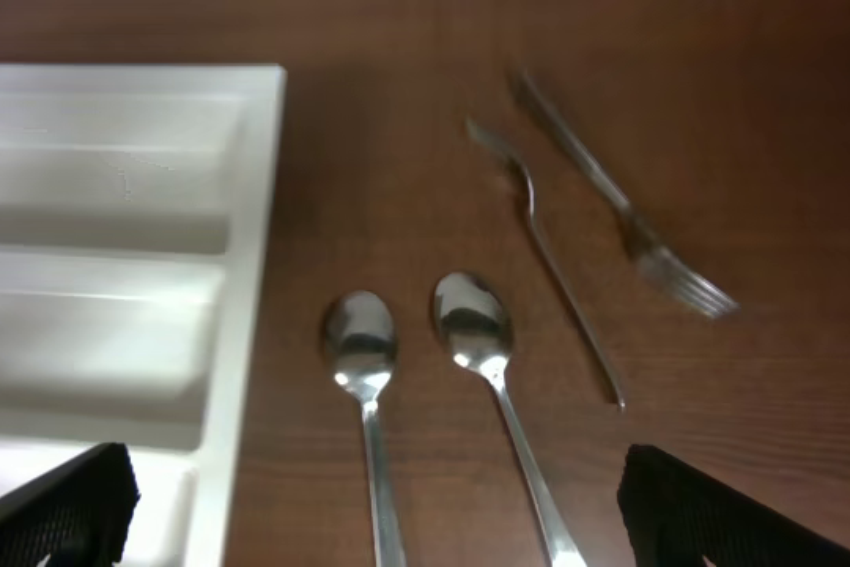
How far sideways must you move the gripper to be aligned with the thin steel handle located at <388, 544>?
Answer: 0.3 inches to the right
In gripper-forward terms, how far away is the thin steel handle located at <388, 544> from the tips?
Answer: 4.9 inches
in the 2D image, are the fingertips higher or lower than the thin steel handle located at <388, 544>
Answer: higher
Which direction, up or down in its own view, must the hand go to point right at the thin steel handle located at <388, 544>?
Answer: down
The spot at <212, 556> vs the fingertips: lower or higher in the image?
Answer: lower
